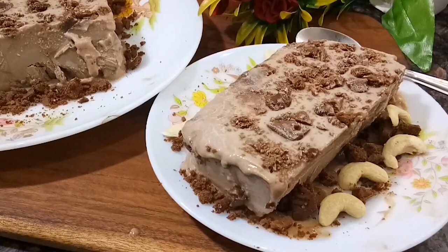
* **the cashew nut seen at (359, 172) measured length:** 1 in
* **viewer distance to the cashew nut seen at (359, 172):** 13 in
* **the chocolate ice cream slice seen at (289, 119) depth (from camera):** 13 in
